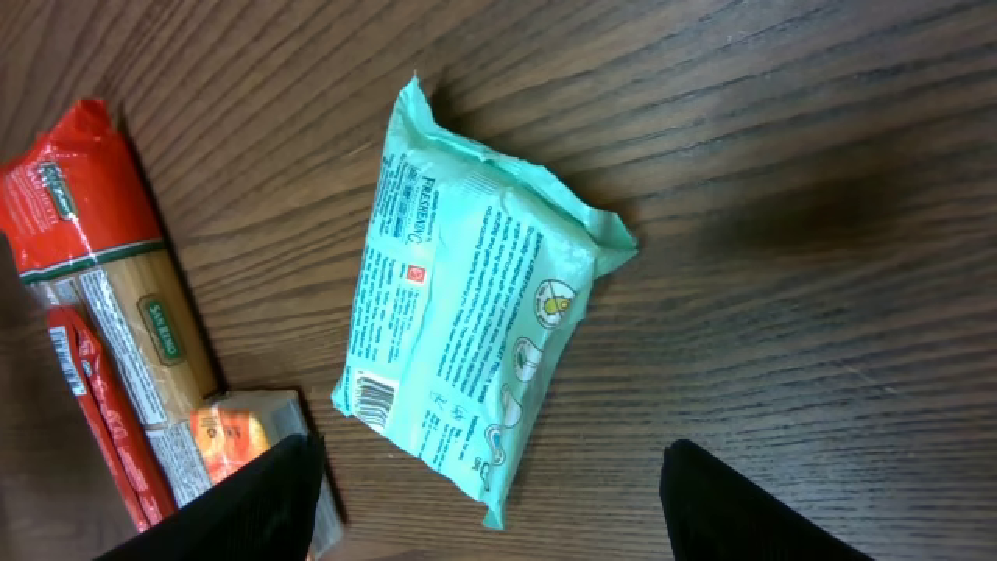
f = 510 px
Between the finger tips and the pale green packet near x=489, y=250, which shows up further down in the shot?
the finger tips
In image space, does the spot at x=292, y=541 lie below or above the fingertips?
below
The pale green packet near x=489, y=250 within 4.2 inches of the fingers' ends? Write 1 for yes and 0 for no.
1
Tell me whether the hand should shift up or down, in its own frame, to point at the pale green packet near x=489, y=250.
up
